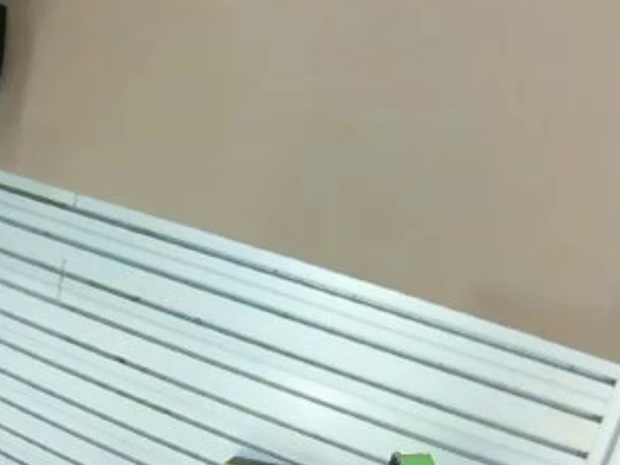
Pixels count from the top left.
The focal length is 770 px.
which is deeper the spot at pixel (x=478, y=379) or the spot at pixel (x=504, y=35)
The spot at pixel (x=478, y=379)
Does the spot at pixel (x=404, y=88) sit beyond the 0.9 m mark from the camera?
Nope
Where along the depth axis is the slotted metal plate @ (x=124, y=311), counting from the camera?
Approx. 0.656 m
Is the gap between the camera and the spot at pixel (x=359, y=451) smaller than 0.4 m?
Nope
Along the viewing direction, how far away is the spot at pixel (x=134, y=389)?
Approx. 0.663 m
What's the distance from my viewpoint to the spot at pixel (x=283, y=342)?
Approx. 0.614 m
